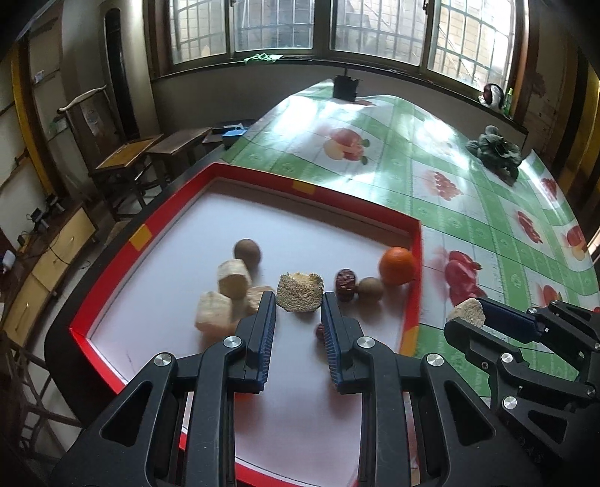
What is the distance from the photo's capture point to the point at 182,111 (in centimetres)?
142.2

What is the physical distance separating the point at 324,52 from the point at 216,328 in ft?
5.098

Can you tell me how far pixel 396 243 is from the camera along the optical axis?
23.3cm

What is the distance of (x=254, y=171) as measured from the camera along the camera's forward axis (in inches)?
10.38

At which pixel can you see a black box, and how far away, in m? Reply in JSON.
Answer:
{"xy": [345, 88], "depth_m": 0.440}

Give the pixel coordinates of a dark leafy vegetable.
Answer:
(495, 150)

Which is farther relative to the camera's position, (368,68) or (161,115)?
(161,115)

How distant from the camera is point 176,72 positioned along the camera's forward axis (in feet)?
3.936

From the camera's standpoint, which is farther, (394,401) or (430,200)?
(430,200)

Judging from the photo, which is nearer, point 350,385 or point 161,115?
point 350,385

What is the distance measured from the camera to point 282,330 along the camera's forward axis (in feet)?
0.553

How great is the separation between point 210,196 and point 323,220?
14.1 cm

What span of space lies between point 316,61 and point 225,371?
1.459 m

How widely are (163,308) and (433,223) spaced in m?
0.319

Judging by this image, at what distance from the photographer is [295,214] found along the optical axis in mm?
252

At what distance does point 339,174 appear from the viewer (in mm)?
326

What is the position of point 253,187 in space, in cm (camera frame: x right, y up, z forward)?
(-5.5, 7.1, 27.8)

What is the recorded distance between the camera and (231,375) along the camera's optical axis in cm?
6.8

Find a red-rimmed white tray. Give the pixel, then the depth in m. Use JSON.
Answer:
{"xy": [315, 189], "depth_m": 0.249}

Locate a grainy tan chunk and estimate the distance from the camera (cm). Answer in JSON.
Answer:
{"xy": [300, 292], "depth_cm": 11.8}

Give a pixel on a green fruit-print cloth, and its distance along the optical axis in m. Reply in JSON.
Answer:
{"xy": [431, 180], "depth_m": 0.335}

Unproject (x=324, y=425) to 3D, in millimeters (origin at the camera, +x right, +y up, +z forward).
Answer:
(19, -124, 122)
